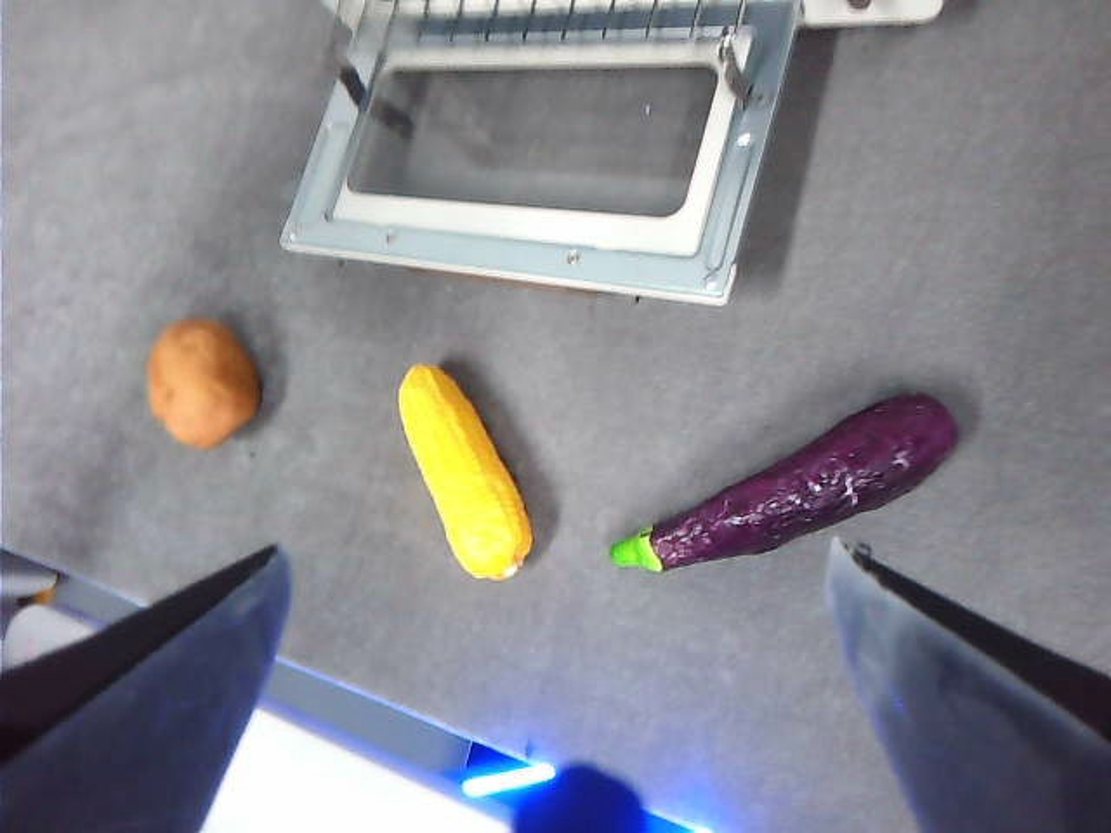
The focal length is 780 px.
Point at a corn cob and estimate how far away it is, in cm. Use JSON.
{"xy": [464, 471], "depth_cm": 41.7}
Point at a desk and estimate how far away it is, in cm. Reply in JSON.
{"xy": [972, 262], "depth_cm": 37.5}
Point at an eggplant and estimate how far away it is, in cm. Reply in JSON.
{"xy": [808, 483], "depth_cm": 35.7}
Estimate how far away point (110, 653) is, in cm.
9.0
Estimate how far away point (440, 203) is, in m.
0.457
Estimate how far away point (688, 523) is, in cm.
38.2
